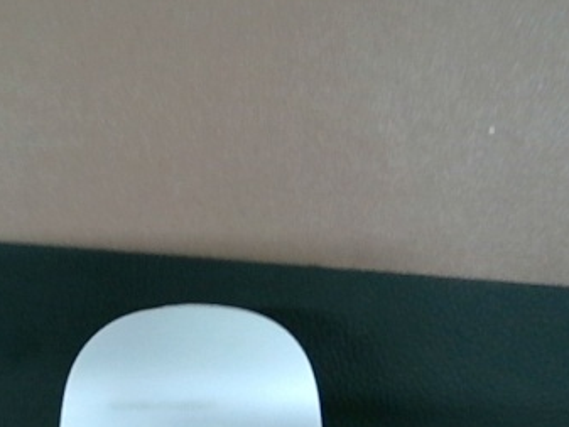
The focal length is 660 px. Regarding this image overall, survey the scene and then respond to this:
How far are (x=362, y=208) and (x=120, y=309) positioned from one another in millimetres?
67

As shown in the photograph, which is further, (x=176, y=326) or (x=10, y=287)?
(x=10, y=287)

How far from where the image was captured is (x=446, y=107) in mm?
165

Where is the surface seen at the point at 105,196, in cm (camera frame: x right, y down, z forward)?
(-4.6, -0.4, 16.7)

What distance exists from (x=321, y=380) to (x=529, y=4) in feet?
0.339

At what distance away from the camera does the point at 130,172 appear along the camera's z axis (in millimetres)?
167

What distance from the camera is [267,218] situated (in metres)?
0.166

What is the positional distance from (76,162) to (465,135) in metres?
0.097

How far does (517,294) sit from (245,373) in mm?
71

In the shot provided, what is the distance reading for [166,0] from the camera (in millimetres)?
166

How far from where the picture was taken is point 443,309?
0.165 m

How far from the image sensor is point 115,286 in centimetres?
16.7

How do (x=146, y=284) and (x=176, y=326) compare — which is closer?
(x=176, y=326)

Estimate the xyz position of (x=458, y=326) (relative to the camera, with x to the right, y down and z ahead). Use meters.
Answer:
(0.043, 0.029, 0.165)

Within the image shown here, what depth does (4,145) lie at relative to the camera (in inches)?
6.59

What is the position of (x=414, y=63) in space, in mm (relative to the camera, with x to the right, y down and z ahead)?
(31, -36, 165)

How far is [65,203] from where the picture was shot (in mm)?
167

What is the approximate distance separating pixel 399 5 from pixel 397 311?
7.4 cm

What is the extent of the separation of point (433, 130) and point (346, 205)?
0.089 feet

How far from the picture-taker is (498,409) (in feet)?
0.541
